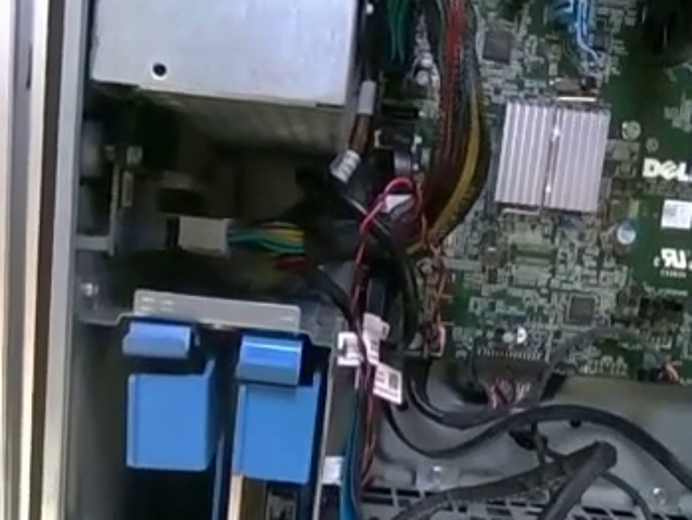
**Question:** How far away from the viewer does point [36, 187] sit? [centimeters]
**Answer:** It's roughly 37cm from the lens.

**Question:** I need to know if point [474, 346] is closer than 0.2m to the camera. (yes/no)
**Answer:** No.

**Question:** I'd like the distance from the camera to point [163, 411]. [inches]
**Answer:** 8in from the camera.

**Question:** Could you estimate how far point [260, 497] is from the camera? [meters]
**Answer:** Roughly 0.21m from the viewpoint.

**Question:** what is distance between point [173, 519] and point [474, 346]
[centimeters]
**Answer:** 15cm

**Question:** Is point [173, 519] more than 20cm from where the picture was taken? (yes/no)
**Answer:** Yes.

